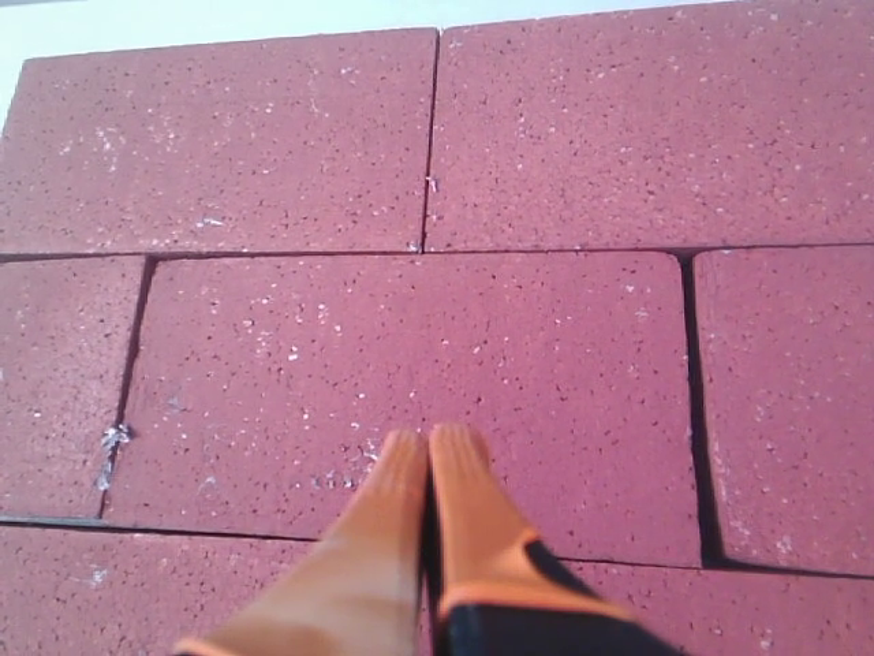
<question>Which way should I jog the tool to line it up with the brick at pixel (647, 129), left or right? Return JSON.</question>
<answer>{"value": "right"}</answer>
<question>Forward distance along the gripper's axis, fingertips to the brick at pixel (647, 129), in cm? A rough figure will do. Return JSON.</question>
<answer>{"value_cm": 19}</answer>
